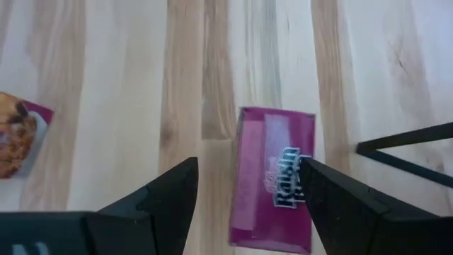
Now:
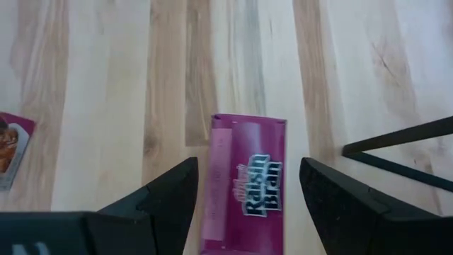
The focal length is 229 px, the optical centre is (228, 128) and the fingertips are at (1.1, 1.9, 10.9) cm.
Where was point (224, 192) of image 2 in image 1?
[255, 184]
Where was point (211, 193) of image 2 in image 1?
[243, 184]
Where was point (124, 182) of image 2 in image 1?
[139, 172]
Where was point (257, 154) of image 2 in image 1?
[288, 147]
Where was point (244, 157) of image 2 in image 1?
[274, 150]
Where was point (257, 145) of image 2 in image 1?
[287, 138]
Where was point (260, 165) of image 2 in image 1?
[291, 158]
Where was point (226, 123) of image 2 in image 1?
[255, 116]
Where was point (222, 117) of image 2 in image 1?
[252, 110]
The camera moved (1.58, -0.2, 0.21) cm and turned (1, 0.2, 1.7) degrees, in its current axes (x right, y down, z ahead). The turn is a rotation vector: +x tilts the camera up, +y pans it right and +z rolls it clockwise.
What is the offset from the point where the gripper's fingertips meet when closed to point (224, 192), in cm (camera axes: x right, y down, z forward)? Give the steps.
Match in image 1: (255, 184)
Lens distortion: small
With the camera's turn undone = (255, 184) rotated by (-1, -0.2, -1.7) degrees = (256, 187)
Shift in x = 256 - 224 = 32 px
Pixels from centre = 256 - 228 = 28 px
Depth = (focal length * move right - pixels from centre * move ahead) / shift = (229 * 1.58 - 28 * 0.21) / 32 = (361.82 - 5.88) / 32 = 355.94 / 32 = 11.1 cm
Right of the camera = (x - centre x) * depth / focal length = (224 - 228) * 11.1 / 229 = -0.2 cm
Down from the camera = (y - centre y) * depth / focal length = (192 - 128) * 11.1 / 229 = 3.1 cm
Offset = (right, down, depth) - fingertips = (-0.2, 3.1, 11.1) - (1.1, 1.9, 10.9) = (-1.3, 1.2, 0.2) cm
Is that point where the fingertips would close? maybe
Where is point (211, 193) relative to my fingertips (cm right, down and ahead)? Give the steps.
Match in image 1: (243, 184)
Lens distortion: small
With the camera's turn undone = (243, 184) rotated by (-1, -0.2, -1.7) degrees = (244, 188)
Shift in x = 244 - 211 = 33 px
Pixels from centre = 244 - 228 = 16 px
Depth = (focal length * move right - pixels from centre * move ahead) / shift = (229 * 1.58 - 16 * 0.21) / 33 = (361.82 - 3.36) / 33 = 358.46 / 33 = 10.9 cm
Right of the camera = (x - centre x) * depth / focal length = (211 - 228) * 10.9 / 229 = -0.8 cm
Down from the camera = (y - centre y) * depth / focal length = (193 - 128) * 10.9 / 229 = 3.1 cm
Offset = (right, down, depth) - fingertips = (-0.8, 3.1, 10.9) - (1.1, 1.9, 10.9) = (-1.9, 1.2, 0.0) cm
Is that point where the fingertips would close? maybe
